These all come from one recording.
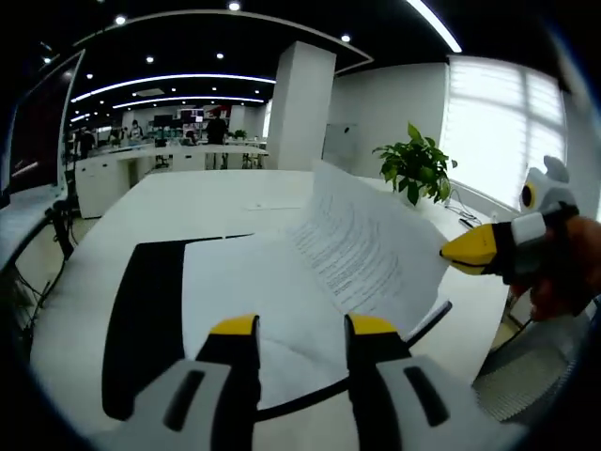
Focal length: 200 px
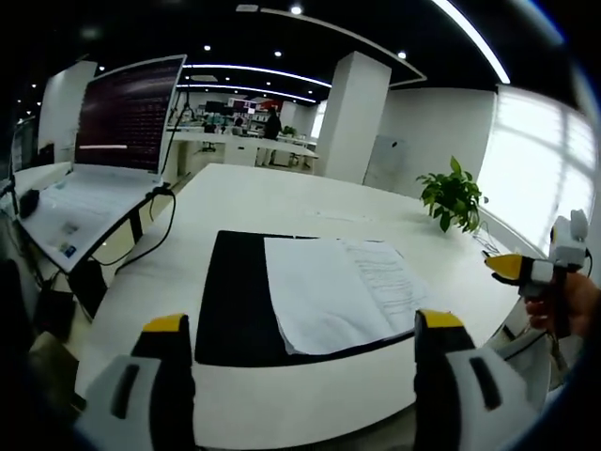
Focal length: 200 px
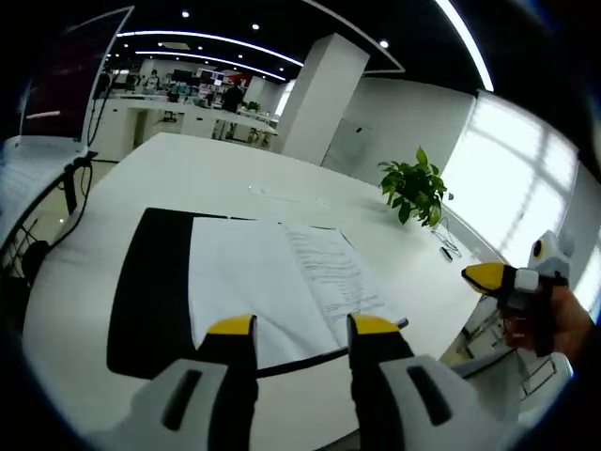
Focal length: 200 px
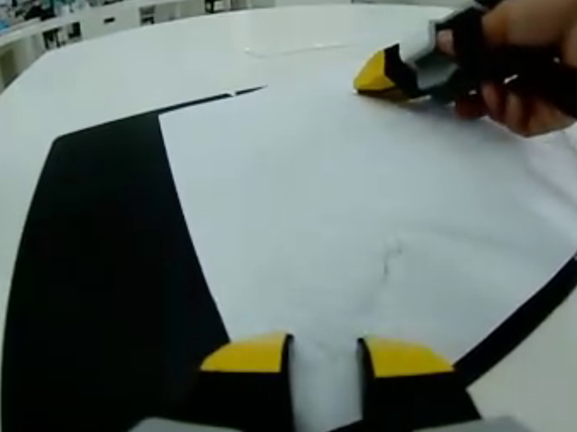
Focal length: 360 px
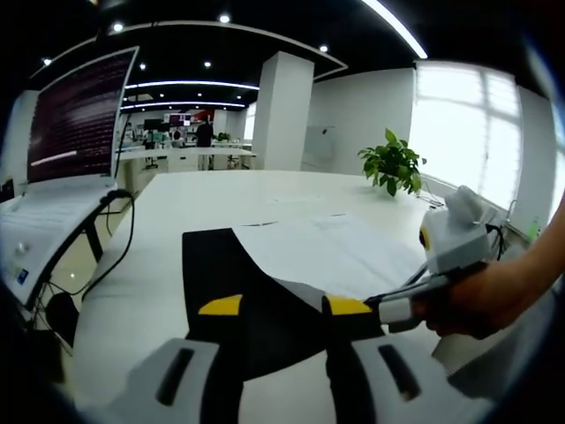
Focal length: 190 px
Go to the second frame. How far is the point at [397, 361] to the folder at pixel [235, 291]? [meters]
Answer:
0.29 m
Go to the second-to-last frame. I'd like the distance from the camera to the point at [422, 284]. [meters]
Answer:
0.14 m
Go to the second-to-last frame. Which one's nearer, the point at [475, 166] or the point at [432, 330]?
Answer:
the point at [432, 330]
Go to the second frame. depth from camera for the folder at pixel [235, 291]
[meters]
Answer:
0.30 m
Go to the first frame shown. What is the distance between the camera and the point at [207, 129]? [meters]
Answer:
3.66 m
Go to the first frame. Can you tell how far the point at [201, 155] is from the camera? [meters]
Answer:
1.96 m
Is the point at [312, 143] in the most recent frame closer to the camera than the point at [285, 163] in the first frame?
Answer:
no
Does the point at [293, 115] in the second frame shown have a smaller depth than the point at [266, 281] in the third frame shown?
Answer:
no
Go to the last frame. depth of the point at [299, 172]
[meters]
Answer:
1.27 m
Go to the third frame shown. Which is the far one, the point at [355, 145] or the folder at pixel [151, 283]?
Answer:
the point at [355, 145]
